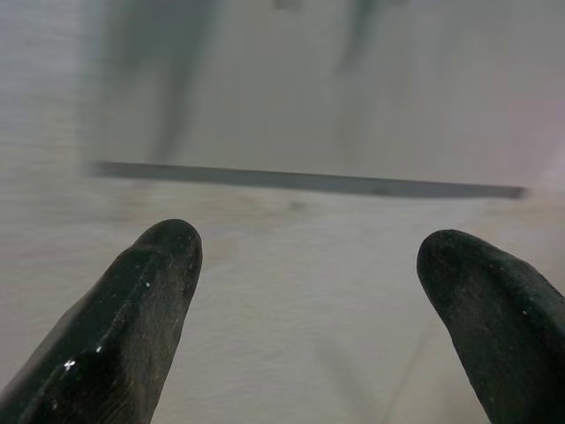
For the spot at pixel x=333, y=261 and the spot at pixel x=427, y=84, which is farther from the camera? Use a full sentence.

From the camera's viewpoint, the farther of the spot at pixel x=333, y=261 and the spot at pixel x=427, y=84 is the spot at pixel x=333, y=261.

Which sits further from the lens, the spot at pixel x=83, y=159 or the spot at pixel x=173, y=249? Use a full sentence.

Ranking the spot at pixel x=173, y=249 and the spot at pixel x=83, y=159 by depth, the farther comes out as the spot at pixel x=83, y=159.

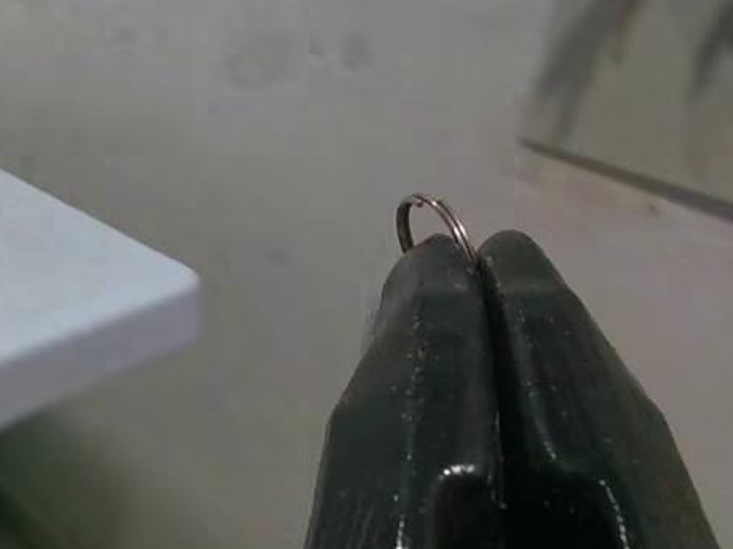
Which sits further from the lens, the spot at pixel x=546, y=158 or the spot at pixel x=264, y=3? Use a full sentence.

Ranking the spot at pixel x=264, y=3 and the spot at pixel x=546, y=158 by depth, the farther comes out as the spot at pixel x=264, y=3.

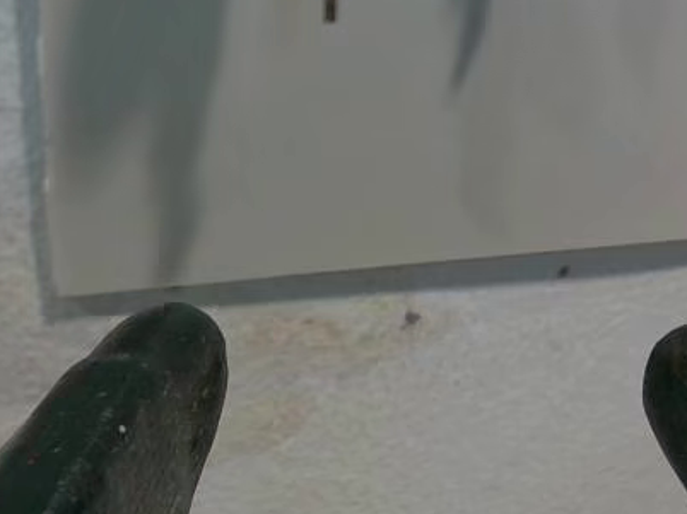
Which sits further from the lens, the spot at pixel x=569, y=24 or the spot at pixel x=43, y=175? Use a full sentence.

Ranking the spot at pixel x=43, y=175 and the spot at pixel x=569, y=24 by depth, the farther comes out as the spot at pixel x=569, y=24.

